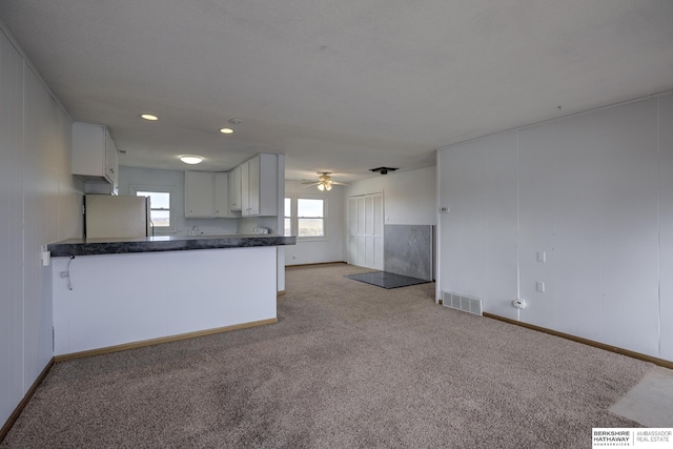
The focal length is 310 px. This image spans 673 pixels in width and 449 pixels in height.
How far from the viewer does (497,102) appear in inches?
121

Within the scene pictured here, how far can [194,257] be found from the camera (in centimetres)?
348

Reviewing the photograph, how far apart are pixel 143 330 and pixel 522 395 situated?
350 centimetres

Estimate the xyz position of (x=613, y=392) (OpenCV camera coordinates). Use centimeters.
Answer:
(210, 127, 238)

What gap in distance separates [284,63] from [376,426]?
2.55 meters

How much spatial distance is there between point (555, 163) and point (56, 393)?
16.9ft

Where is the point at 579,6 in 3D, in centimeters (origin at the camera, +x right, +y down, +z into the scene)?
(131, -117, 169)

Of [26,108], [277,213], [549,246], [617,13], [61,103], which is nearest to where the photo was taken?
[617,13]

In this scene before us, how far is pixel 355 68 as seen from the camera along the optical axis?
2.38 m

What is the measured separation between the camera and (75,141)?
144 inches

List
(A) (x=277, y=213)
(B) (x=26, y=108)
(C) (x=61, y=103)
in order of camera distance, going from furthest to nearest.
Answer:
(A) (x=277, y=213), (C) (x=61, y=103), (B) (x=26, y=108)

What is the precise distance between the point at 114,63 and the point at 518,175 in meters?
4.29

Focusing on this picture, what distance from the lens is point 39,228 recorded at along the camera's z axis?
8.14ft

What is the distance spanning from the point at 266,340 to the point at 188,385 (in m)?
1.03

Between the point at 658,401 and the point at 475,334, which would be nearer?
the point at 658,401

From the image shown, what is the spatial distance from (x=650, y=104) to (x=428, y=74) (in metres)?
2.27

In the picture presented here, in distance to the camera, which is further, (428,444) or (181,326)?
(181,326)

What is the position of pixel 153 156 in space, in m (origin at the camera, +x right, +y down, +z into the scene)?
(-3.20, -1.19, 5.48)

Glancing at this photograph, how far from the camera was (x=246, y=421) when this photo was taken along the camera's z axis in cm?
203

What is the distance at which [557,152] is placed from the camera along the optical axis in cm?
358

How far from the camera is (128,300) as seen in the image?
3174 millimetres

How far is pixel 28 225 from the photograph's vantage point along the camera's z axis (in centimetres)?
226

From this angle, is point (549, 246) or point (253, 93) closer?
point (253, 93)
